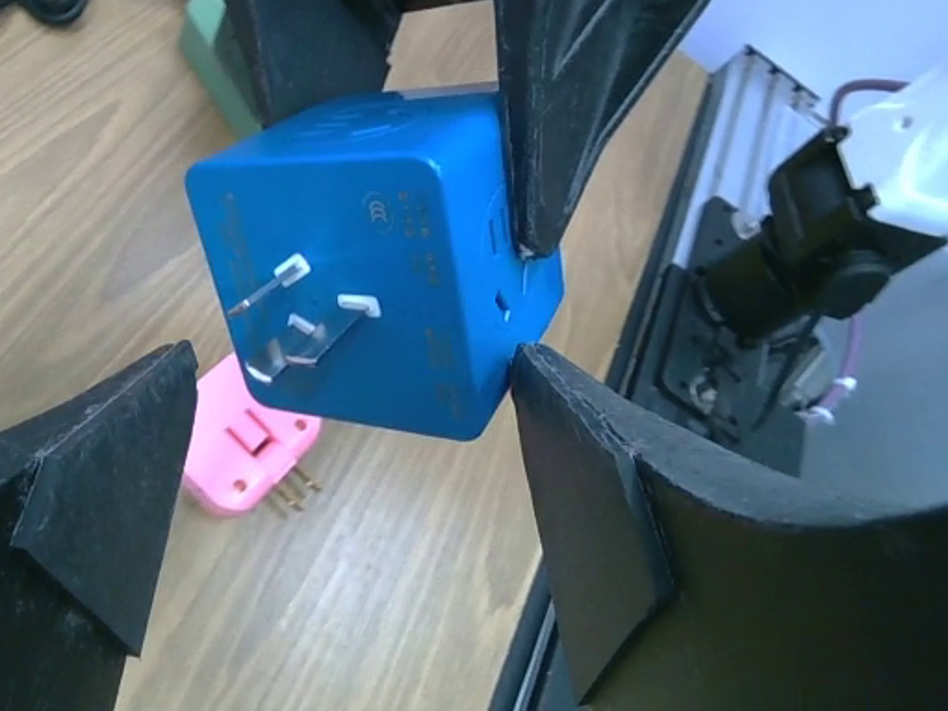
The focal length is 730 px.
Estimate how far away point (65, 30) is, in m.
0.406
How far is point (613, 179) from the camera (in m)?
0.538
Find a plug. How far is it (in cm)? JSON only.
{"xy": [379, 294], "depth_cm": 13.6}
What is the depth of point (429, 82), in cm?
50.7
